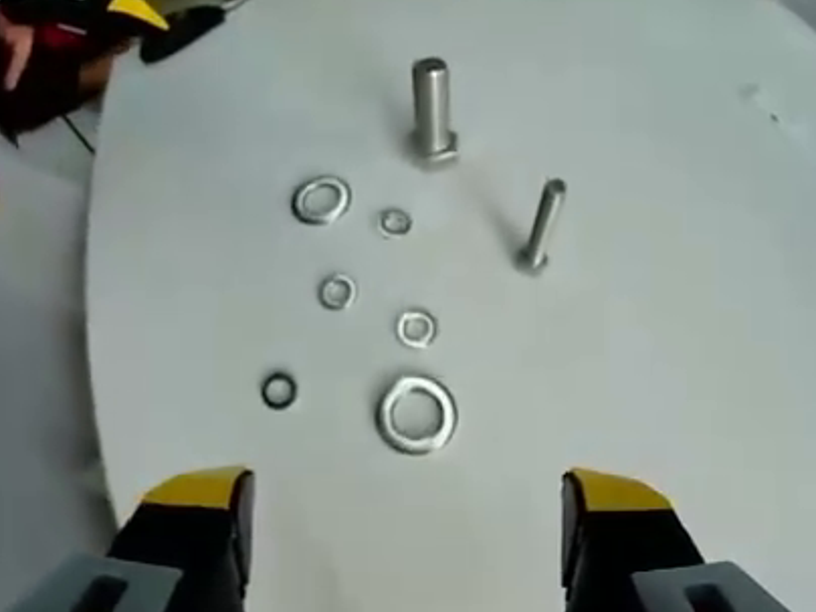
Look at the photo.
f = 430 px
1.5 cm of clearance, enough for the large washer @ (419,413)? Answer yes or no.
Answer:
no
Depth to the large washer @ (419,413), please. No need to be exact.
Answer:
~18 cm
